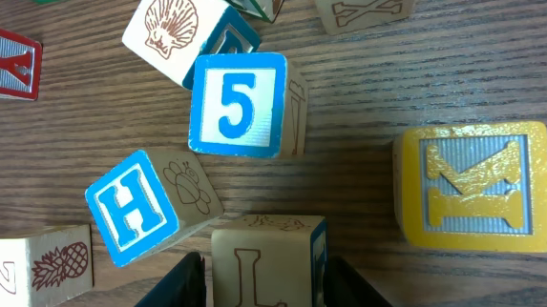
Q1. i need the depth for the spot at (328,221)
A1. 11.2 cm

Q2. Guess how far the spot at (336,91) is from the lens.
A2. 11.2 cm

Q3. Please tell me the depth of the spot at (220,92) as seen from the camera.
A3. 9.1 cm

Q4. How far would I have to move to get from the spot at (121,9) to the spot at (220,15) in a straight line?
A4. 7.7 cm

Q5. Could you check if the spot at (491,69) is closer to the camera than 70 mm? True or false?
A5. false

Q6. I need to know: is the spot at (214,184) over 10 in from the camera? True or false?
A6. false

